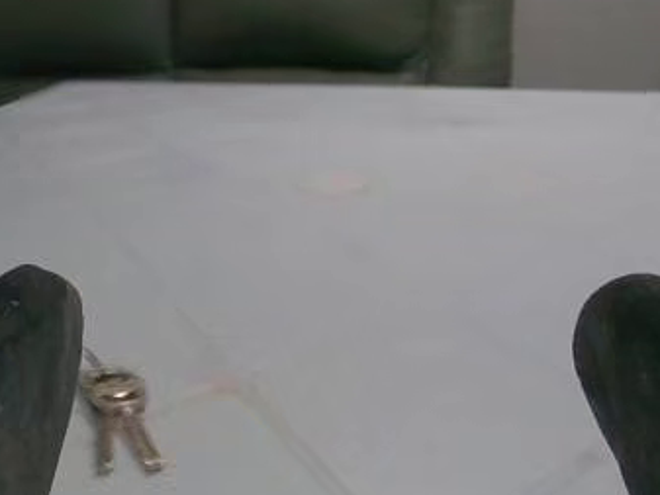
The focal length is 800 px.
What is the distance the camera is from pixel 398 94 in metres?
0.81

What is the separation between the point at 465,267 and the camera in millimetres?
395

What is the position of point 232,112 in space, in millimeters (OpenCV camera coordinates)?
(-95, -130, 760)

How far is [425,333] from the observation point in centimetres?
32.7

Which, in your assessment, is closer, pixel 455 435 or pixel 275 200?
pixel 455 435

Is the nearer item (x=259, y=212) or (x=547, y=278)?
(x=547, y=278)

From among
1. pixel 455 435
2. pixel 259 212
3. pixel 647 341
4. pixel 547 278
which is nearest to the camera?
pixel 647 341

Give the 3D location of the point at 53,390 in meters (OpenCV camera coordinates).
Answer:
(-0.032, 0.017, 0.089)

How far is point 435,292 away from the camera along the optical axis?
0.36 metres

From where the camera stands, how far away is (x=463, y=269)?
1.287 ft

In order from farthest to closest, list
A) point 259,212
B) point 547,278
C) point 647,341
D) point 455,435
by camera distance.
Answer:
point 259,212, point 547,278, point 455,435, point 647,341

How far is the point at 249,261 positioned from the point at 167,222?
80mm

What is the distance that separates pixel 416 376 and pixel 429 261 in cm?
11.5

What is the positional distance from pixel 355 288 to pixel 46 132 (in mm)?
435

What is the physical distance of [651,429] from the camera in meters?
0.09

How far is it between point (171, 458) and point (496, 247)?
9.20 inches

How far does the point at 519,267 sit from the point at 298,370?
0.489 feet

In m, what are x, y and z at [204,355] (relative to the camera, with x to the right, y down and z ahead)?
(-0.049, 0.043, 0.306)

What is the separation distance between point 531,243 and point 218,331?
0.19 m

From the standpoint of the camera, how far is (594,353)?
0.10 m

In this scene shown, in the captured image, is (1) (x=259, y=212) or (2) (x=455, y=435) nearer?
(2) (x=455, y=435)

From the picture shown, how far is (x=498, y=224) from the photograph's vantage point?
454 mm

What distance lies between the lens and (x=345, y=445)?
25.4cm
